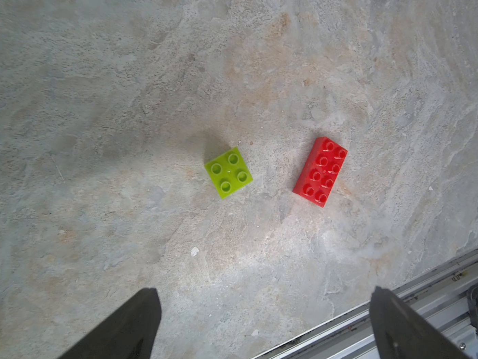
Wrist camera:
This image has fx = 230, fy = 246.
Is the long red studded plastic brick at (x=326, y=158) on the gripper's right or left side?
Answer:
right
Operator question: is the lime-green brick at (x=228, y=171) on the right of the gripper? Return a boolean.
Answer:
false
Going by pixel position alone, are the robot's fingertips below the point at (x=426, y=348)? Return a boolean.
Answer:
false
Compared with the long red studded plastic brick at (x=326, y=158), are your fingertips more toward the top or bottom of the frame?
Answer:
bottom
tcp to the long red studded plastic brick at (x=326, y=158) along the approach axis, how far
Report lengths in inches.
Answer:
approx. 5.8 inches
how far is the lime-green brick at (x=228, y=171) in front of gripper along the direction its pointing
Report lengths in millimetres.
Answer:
approx. 106 millimetres
